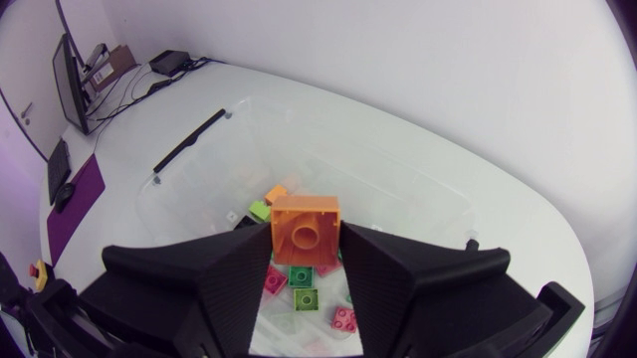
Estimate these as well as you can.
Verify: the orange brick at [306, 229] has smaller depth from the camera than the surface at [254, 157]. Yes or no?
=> Yes.
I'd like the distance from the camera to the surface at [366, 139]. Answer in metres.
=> 0.437 metres.
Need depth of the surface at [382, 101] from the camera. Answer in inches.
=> 19.3 inches.
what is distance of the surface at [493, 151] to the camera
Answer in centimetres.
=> 37.6 centimetres.
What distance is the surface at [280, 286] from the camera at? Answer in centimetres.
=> 26.3 centimetres.
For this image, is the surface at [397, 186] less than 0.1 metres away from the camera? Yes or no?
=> No.
